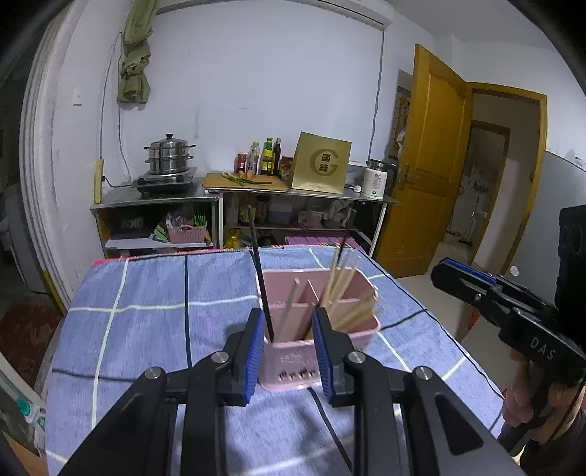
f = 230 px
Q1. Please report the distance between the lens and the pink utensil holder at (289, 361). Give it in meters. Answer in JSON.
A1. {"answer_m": 0.24}

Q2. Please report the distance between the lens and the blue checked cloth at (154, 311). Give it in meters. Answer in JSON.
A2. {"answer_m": 0.35}

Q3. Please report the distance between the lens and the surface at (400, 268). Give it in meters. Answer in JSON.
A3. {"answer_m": 1.81}

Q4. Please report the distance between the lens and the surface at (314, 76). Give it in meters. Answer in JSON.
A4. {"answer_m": 1.20}

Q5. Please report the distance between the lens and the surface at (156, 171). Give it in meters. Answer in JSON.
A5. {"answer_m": 1.00}

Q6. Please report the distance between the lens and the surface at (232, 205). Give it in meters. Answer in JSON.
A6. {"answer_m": 1.41}

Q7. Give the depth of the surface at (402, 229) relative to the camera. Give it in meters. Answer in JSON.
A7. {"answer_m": 1.57}

